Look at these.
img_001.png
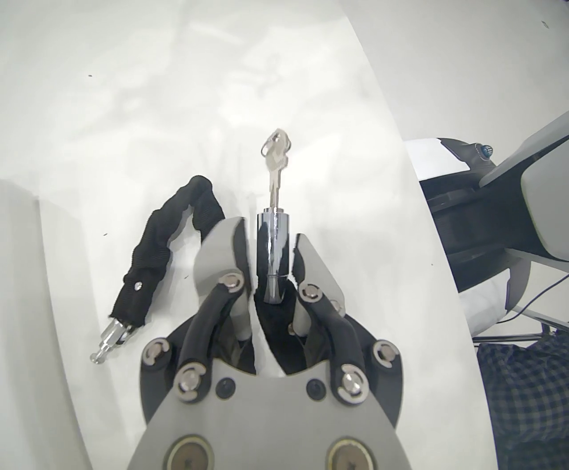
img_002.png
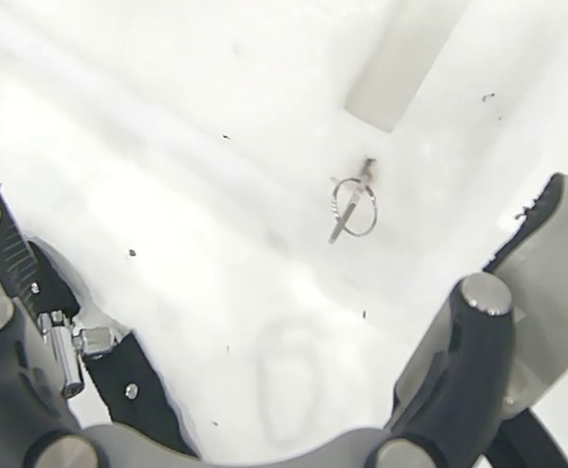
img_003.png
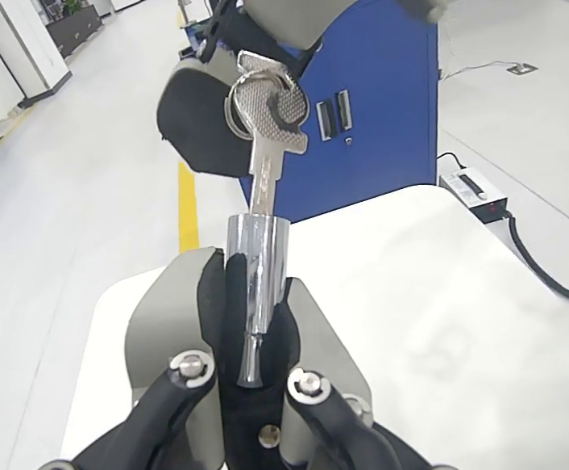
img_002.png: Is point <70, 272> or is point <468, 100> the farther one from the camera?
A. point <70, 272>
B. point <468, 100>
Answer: A. point <70, 272>
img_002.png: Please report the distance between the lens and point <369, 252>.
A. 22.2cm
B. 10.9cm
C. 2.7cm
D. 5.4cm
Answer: A. 22.2cm
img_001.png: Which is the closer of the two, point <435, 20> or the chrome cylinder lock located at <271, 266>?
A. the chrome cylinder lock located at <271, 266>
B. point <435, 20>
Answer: A. the chrome cylinder lock located at <271, 266>
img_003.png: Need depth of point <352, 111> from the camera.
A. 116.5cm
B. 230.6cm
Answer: A. 116.5cm
